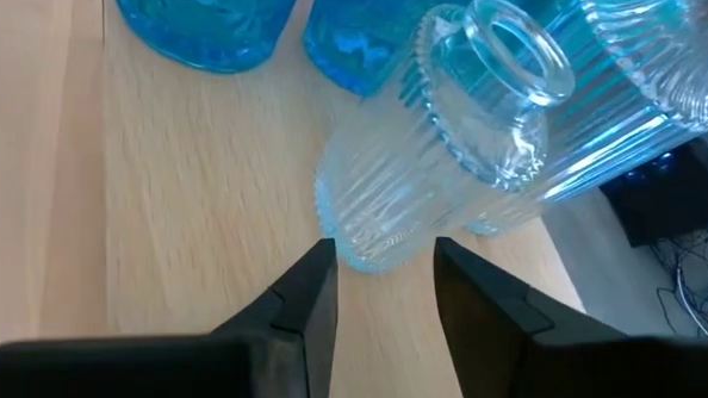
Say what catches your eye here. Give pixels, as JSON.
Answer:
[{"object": "clear ribbed vase", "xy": [441, 147]}]

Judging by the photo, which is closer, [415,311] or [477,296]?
[477,296]

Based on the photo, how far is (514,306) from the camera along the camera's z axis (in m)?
0.068

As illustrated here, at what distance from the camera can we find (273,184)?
137 mm

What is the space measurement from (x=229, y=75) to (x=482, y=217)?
4.62 inches

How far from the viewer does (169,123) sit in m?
0.128

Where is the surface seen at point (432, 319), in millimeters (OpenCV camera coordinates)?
(28, 44, 143)

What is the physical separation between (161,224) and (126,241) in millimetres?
10

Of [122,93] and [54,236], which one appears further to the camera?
[54,236]

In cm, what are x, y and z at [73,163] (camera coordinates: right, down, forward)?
(-18.2, -2.3, 24.3)

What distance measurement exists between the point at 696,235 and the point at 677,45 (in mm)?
2640

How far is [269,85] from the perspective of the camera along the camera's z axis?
157 millimetres

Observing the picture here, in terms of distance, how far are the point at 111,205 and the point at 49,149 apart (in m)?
0.186

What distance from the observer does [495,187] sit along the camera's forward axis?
0.326 ft

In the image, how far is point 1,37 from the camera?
0.256 meters

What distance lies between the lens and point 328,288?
81 mm

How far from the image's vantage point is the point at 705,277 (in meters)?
2.085

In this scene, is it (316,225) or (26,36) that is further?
(26,36)
